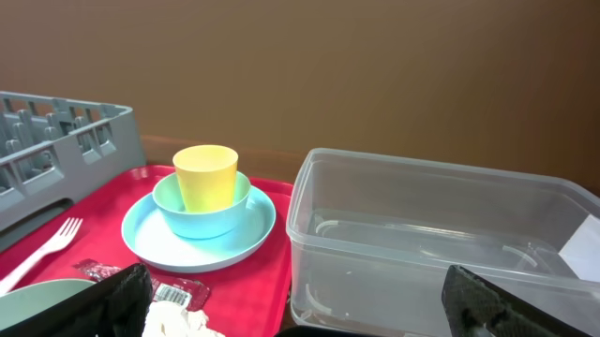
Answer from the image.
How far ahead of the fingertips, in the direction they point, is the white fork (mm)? 204
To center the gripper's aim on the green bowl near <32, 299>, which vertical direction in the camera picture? down
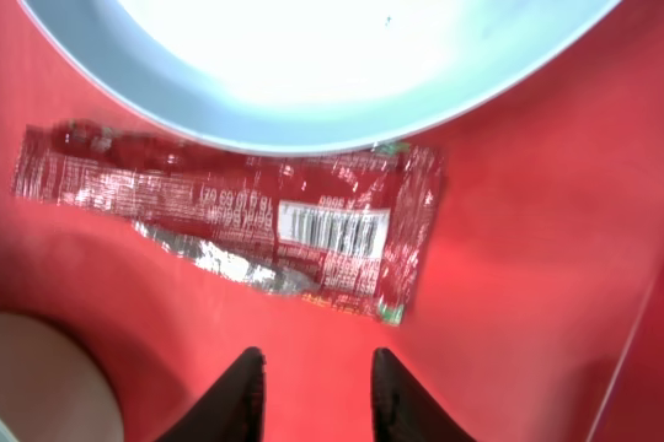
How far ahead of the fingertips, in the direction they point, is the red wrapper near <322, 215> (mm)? 36
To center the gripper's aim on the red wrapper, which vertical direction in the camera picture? up
